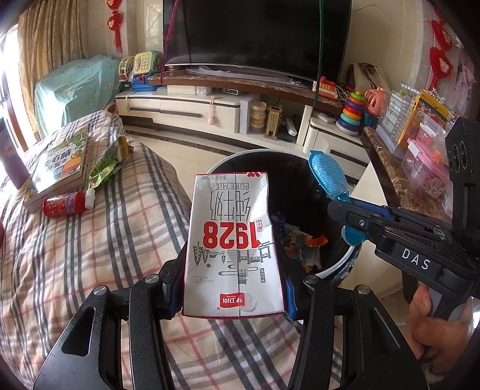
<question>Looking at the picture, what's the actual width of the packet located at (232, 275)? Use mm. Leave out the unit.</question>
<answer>43</answer>
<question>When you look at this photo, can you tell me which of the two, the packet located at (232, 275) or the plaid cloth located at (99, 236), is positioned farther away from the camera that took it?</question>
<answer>plaid cloth</answer>
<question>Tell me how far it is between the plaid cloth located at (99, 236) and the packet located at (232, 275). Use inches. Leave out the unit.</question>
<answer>7.7</answer>
